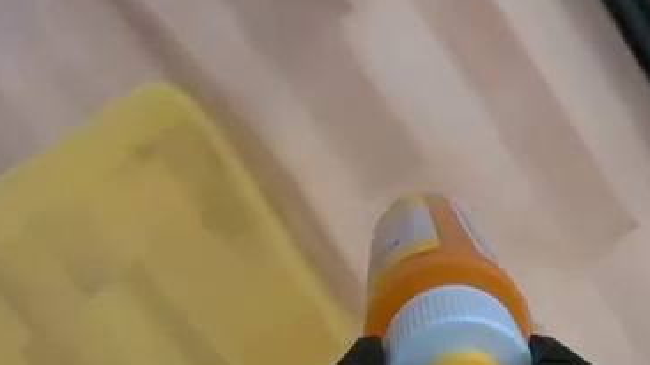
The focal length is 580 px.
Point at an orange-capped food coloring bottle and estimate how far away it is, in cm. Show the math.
Position in the image: (447, 309)
Edges: (386, 349), (528, 349)
Span in the image = 528 - 386 = 142 px
True span ≈ 2.4 cm
Depth = focal length · true span / span in the image = 580 · 2.4 / 142 = 9.8 cm
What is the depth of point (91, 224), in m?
0.349
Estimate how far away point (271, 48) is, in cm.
34.0
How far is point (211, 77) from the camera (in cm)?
34.1
